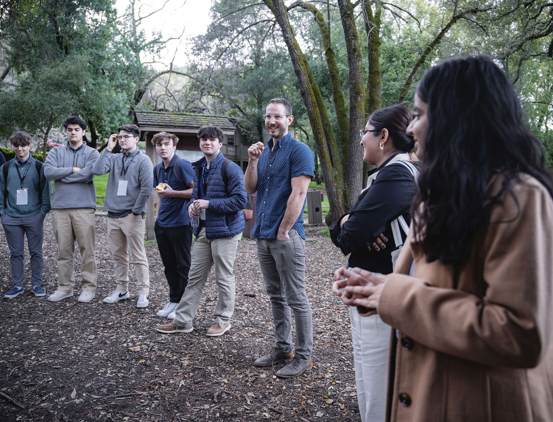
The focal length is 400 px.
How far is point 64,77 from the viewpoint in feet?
52.6

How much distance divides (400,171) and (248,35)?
24.0 meters

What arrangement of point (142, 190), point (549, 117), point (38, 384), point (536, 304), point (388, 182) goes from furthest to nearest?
point (549, 117)
point (142, 190)
point (38, 384)
point (388, 182)
point (536, 304)

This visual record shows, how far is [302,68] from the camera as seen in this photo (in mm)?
9609

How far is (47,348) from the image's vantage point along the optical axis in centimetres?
398

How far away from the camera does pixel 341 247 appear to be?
2209 mm

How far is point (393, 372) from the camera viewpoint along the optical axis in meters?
1.34

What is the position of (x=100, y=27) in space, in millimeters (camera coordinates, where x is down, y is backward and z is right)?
(-8387, -18266, -8045)

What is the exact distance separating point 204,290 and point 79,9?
17061mm

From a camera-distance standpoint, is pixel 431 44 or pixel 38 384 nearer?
pixel 38 384

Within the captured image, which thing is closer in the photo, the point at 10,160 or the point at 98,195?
the point at 10,160

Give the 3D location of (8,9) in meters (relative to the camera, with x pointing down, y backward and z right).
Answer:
(-3.74, -7.43, -4.99)

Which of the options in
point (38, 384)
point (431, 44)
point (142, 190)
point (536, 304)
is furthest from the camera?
point (431, 44)

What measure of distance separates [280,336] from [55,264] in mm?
5530

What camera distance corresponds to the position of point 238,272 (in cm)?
717

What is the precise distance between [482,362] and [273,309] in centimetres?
268

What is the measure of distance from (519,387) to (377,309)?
0.41 meters

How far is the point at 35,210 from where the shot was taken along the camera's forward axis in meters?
5.60

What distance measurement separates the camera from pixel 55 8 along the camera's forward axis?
48.4 feet

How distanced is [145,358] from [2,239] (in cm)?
752

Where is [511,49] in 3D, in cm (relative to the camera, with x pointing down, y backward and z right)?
(-393, -972, 572)

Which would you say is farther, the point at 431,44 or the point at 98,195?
the point at 98,195

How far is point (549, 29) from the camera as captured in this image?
9.01m
